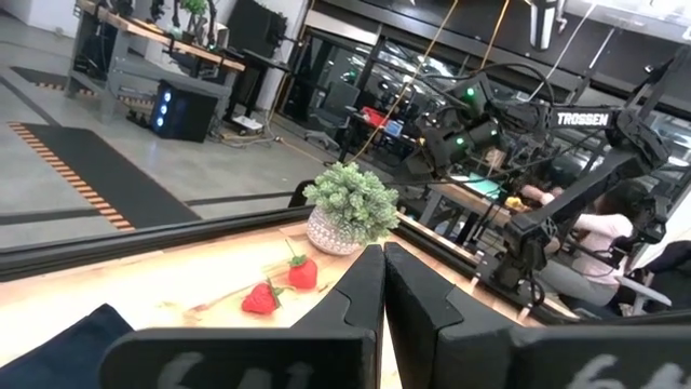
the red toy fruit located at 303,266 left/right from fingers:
68 mm left
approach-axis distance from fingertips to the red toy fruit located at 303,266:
290 mm
